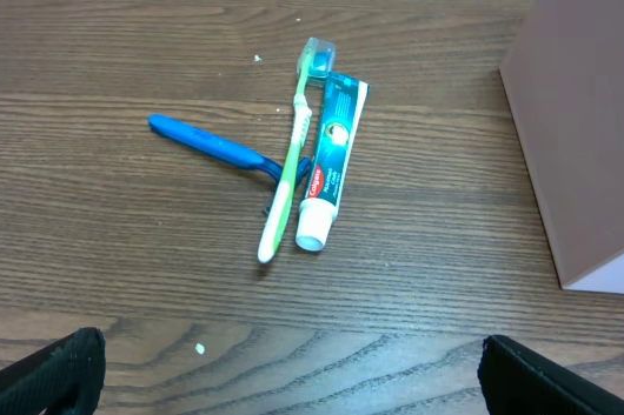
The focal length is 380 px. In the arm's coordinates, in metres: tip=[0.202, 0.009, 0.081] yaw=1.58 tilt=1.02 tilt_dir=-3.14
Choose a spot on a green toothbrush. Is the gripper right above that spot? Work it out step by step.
Green toothbrush: at (319, 52)
Going straight down, the gripper lands at: (290, 396)
Offset right in the picture ≈ 0.017 m
Offset up in the picture ≈ 0.239 m
Picture right, in the arm's axes = (cos(yaw), sin(yaw)) = (cos(1.58), sin(1.58)) = (-0.009, 1.000)
Picture up, in the arm's axes = (-sin(yaw), cos(yaw)) = (-1.000, -0.009)
Move = offset right × picture right + offset up × picture up = 0.017 × (-0.009, 1.000) + 0.239 × (-1.000, -0.009) = (-0.239, 0.015) m
Target = tip + move = (0.202, 0.009) + (-0.239, 0.015) = (-0.037, 0.024) m
Length of the move = √((-0.239)² + 0.015²) = 0.239 m
Lined up (within 0.02 m)? 0.239 ≥ 0.02, so no
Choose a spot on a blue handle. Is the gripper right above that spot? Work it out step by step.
Blue handle: at (185, 134)
Going straight down, the gripper lands at: (290, 396)
Offset right in the picture ≈ -0.070 m
Offset up in the picture ≈ 0.150 m
Picture right, in the arm's axes = (cos(yaw), sin(yaw)) = (cos(1.58), sin(1.58)) = (-0.009, 1.000)
Picture up, in the arm's axes = (-sin(yaw), cos(yaw)) = (-1.000, -0.009)
Move = offset right × picture right + offset up × picture up = -0.070 × (-0.009, 1.000) + 0.150 × (-1.000, -0.009) = (-0.149, -0.071) m
Target = tip + move = (0.202, 0.009) + (-0.149, -0.071) = (0.053, -0.062) m
Length of the move = √((-0.149)² + (-0.071)²) = 0.165 m
Lined up (within 0.02 m)? 0.165 ≥ 0.02, so no
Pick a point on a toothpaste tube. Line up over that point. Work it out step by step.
Toothpaste tube: at (345, 94)
Going straight down, the gripper lands at: (290, 396)
Offset right in the picture ≈ 0.034 m
Offset up in the picture ≈ 0.185 m
Picture right, in the arm's axes = (cos(yaw), sin(yaw)) = (cos(1.58), sin(1.58)) = (-0.009, 1.000)
Picture up, in the arm's axes = (-sin(yaw), cos(yaw)) = (-1.000, -0.009)
Move = offset right × picture right + offset up × picture up = 0.034 × (-0.009, 1.000) + 0.185 × (-1.000, -0.009) = (-0.185, 0.032) m
Target = tip + move = (0.202, 0.009) + (-0.185, 0.032) = (0.017, 0.041) m
Length of the move = √((-0.185)² + 0.032²) = 0.188 m
Lined up to begin with (within 0.02 m)? 0.188 ≥ 0.02, so no
